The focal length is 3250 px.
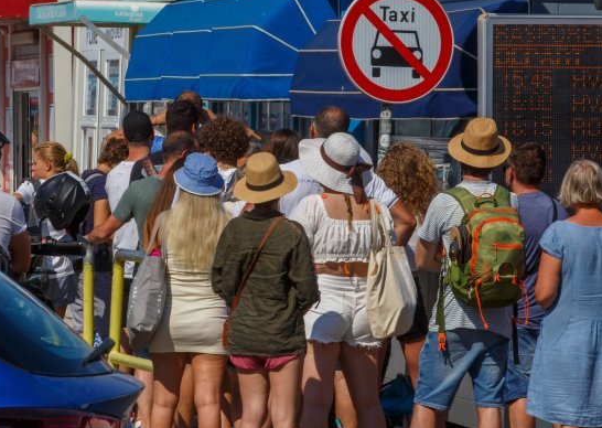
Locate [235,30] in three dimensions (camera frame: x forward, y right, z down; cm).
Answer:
(3518, -71, -199)

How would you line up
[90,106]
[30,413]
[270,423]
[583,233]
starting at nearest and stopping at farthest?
[30,413] < [583,233] < [270,423] < [90,106]

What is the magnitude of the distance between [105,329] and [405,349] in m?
3.39

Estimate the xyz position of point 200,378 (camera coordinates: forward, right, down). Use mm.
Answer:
(16010, -497, 812)

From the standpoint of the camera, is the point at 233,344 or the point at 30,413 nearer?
the point at 30,413

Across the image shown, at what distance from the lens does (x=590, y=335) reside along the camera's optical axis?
14.8 metres

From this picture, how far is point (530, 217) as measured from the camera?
54.9 feet

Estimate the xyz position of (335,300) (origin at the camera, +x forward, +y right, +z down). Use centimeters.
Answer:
(1577, 17, 42)

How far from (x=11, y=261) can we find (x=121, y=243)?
16.8ft

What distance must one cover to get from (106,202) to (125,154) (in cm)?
75

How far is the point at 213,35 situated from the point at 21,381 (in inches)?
1107

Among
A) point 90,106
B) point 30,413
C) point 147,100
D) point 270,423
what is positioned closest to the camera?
point 30,413

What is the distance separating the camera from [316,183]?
1757 cm

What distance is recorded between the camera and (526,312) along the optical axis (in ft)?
55.3

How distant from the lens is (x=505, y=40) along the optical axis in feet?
61.6

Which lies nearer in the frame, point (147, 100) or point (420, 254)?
point (420, 254)

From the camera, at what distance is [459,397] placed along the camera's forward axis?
1928 centimetres

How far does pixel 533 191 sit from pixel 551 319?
6.91ft

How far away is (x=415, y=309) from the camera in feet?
53.6

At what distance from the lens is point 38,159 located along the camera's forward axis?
21898mm

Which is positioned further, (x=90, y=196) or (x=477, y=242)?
(x=90, y=196)

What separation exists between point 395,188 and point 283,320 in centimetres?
254

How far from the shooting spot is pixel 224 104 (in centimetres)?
3999
